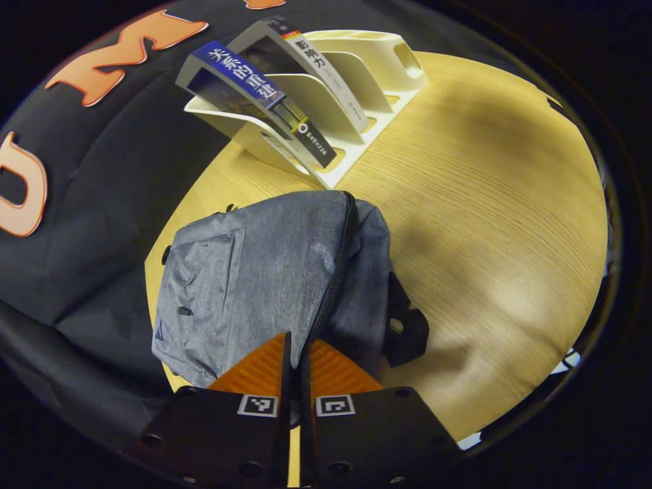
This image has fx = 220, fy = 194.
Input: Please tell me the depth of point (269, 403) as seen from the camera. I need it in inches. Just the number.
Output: 2.2
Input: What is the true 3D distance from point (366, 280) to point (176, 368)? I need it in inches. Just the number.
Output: 11.7
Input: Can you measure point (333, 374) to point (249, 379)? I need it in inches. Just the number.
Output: 1.6
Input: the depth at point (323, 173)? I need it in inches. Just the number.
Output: 10.4
